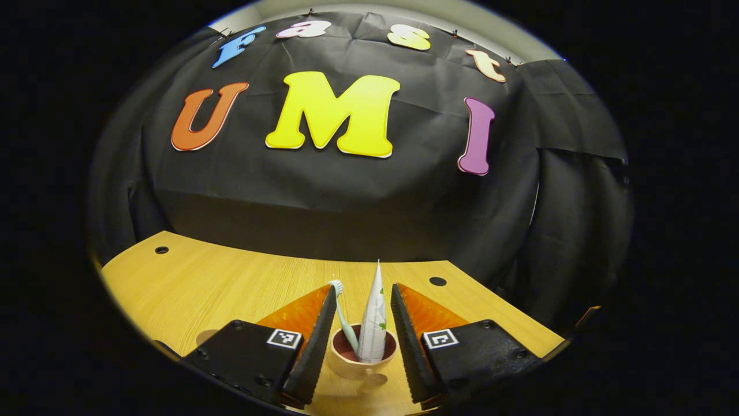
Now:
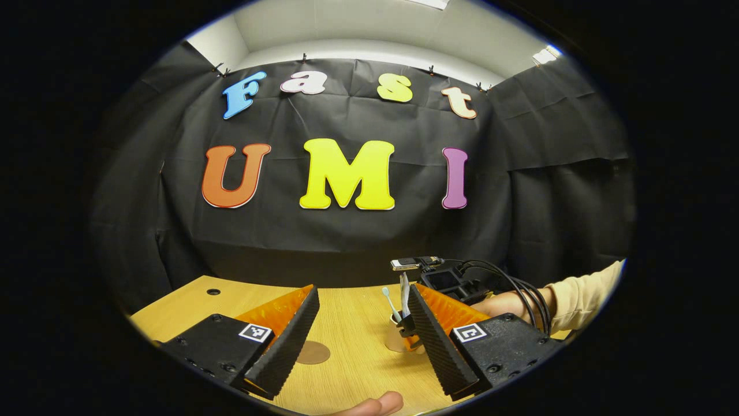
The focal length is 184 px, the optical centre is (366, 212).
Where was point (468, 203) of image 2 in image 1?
[490, 171]
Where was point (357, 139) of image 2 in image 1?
[352, 73]
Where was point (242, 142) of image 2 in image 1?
[221, 84]
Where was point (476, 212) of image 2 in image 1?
[496, 186]
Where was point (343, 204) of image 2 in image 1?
[320, 144]
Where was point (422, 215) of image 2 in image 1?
[429, 173]
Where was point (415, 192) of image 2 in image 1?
[423, 141]
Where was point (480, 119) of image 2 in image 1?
[510, 85]
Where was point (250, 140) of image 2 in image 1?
[230, 81]
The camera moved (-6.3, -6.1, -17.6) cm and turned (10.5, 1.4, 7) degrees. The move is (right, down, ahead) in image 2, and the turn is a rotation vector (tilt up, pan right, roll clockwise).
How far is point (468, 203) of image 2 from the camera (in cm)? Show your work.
Match in image 1: (490, 171)
Lens distortion: too large to triangulate
Depth by eye ≈ 70.7 cm
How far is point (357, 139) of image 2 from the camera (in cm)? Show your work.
Match in image 1: (352, 73)
Lens distortion: too large to triangulate
Depth by eye ≈ 63.4 cm
